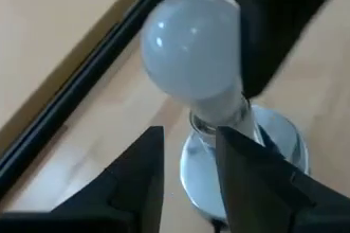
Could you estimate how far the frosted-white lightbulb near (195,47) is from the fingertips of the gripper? Something like 5.8 centimetres.
